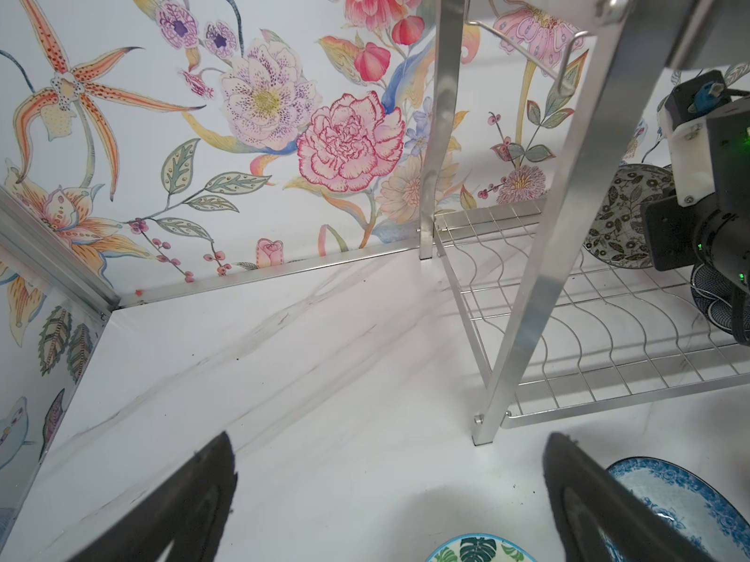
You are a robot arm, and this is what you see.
To be in line with the blue-rimmed bowl located at <686, 502>, the fingertips should slide 25.2 cm right.
The camera depth at the blue-rimmed bowl located at <686, 502> is 26.6 cm.
